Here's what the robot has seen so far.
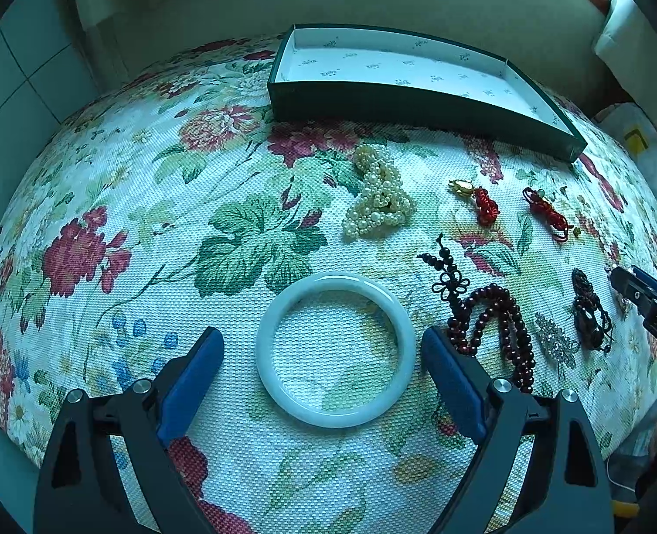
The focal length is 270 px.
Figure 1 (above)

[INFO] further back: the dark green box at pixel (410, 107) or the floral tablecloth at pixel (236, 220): the dark green box
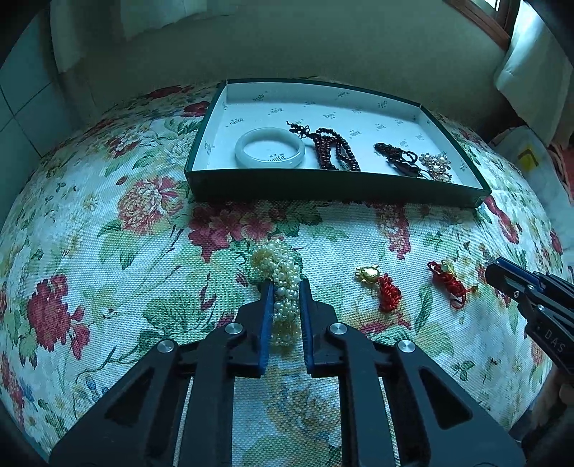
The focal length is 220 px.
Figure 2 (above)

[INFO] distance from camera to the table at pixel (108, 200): 17 centimetres
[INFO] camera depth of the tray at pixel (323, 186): 17 centimetres
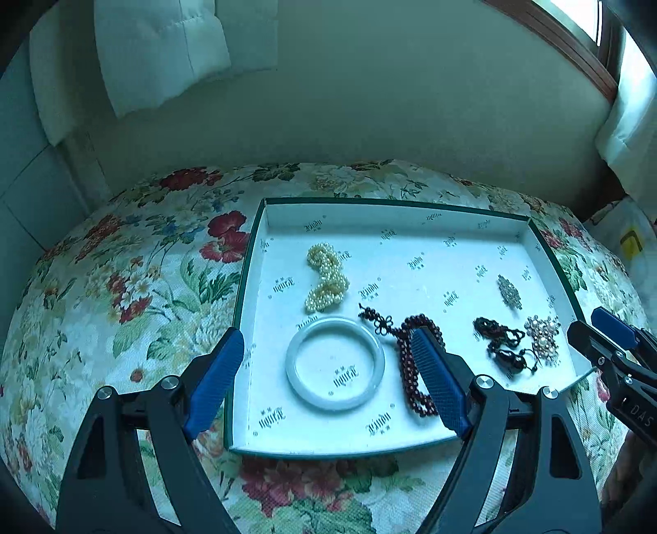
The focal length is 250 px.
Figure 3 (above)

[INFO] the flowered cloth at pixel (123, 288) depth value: 20 centimetres
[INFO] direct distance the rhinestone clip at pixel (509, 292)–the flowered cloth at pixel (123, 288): 40 centimetres
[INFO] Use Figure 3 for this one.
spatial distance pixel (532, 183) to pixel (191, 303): 71 centimetres
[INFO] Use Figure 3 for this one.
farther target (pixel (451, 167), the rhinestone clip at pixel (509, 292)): pixel (451, 167)
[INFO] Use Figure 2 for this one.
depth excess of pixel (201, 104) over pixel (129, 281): 18 centimetres
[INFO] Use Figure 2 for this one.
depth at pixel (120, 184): 18 centimetres
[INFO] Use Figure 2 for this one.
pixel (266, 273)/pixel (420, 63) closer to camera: pixel (266, 273)
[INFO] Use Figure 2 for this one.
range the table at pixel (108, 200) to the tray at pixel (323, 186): 21 centimetres
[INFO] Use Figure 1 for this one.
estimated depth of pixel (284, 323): 12 centimetres
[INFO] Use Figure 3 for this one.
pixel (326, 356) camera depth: 17 centimetres
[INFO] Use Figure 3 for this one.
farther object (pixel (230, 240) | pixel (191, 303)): pixel (230, 240)
